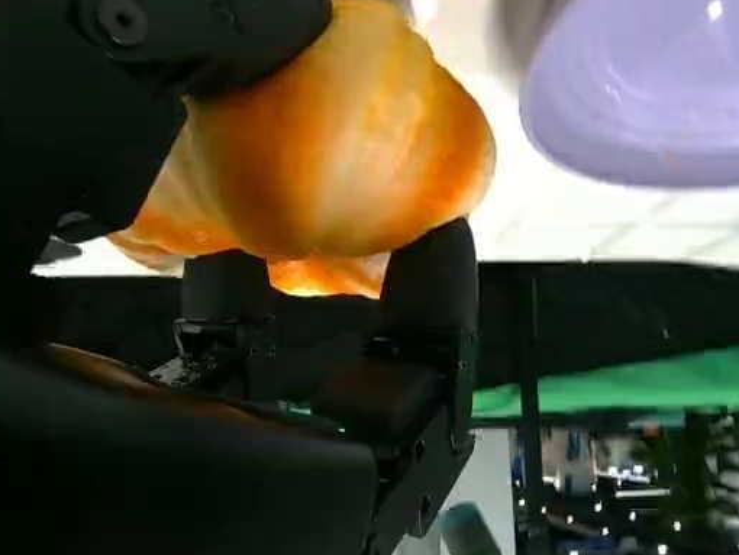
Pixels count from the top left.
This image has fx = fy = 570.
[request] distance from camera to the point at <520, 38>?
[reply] approximately 7.5 inches
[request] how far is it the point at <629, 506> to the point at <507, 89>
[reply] approximately 189.3 inches
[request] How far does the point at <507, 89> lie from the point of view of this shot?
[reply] approximately 8.7 inches
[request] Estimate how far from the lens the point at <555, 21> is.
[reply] approximately 5.6 inches
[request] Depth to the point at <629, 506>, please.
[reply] approximately 166.1 inches
